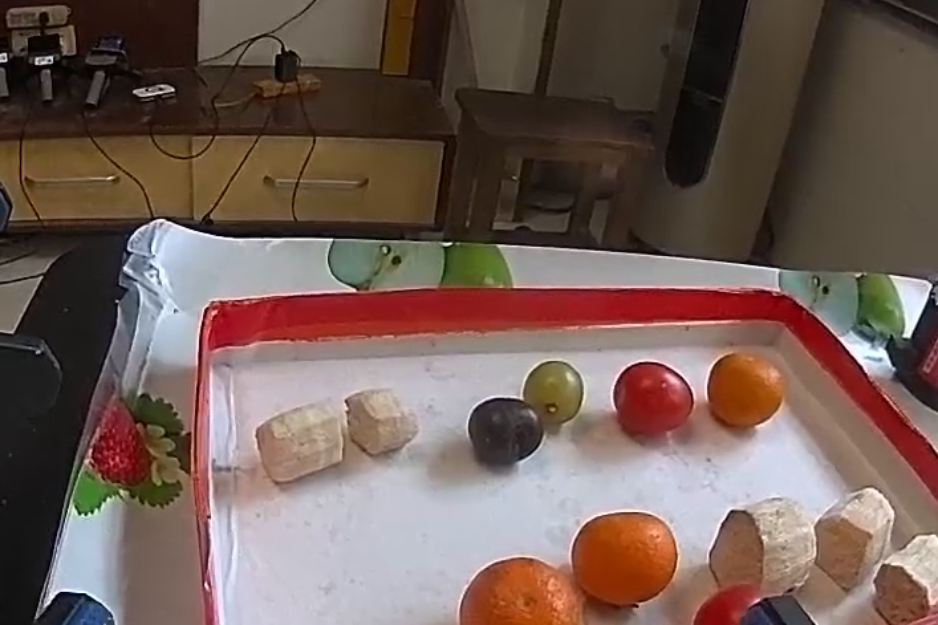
**If the aim is to nudge the beige chunk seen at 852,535 so it ends up further from the orange seen at 624,559, should the gripper contact the beige chunk on its right or left side from the camera's perspective?**
Left

**Imagine arms parked at each side of the frame. Which arm, left or right, would need to stretch more to reach the beige chunk?**
Left

